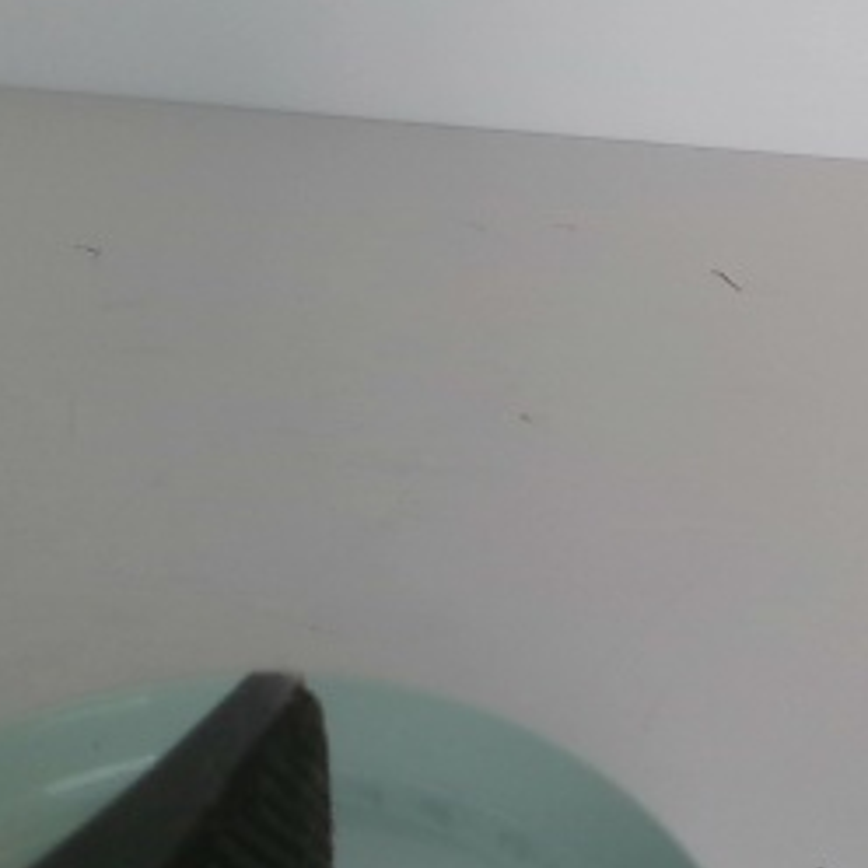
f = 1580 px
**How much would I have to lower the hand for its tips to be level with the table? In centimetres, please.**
16.5 cm

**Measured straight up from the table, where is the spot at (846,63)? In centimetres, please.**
4.0 cm

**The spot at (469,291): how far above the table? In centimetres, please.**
0.0 cm

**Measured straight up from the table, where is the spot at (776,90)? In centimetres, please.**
2.8 cm

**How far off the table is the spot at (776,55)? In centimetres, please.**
4.1 cm

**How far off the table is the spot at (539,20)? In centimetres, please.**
4.7 cm

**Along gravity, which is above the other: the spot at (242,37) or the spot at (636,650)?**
the spot at (242,37)

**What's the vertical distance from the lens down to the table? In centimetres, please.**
25.3 cm

